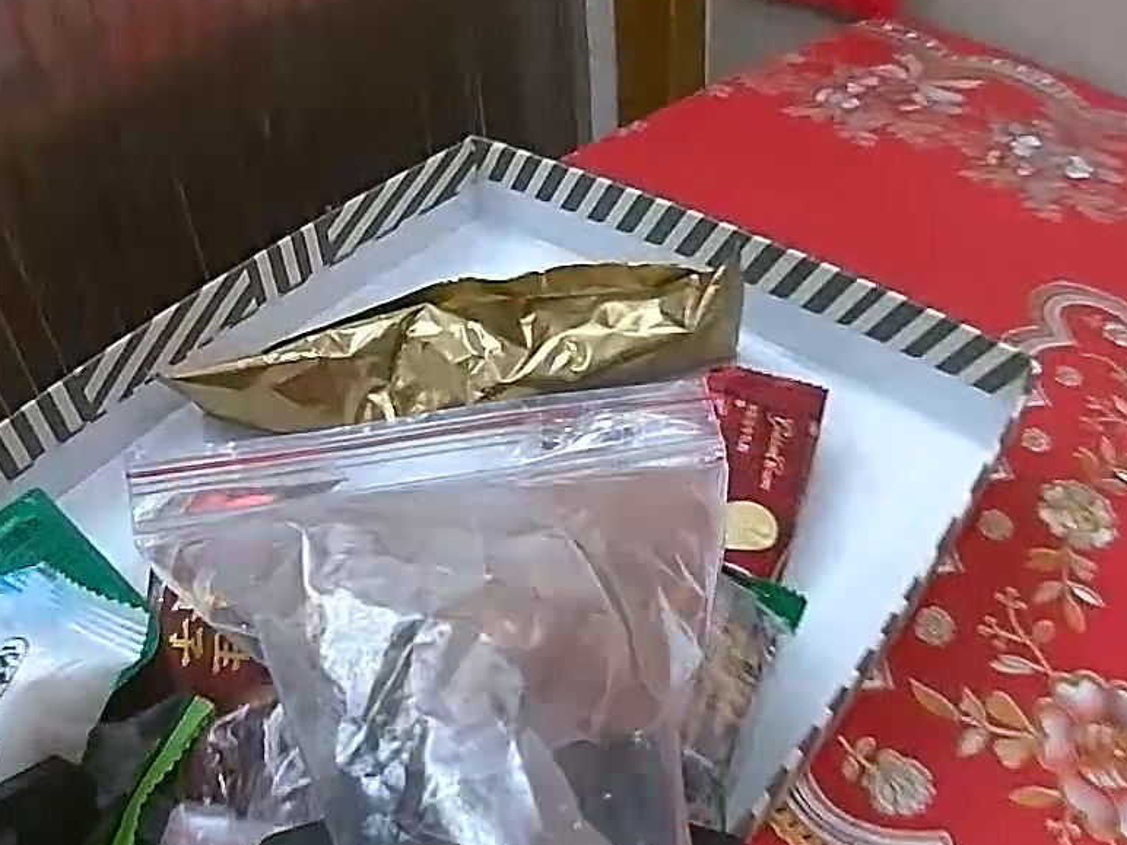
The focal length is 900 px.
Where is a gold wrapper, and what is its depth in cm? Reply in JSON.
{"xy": [608, 323], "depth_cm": 25.3}
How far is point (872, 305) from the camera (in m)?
0.246
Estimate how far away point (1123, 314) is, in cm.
29.3
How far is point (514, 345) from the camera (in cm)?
25.7
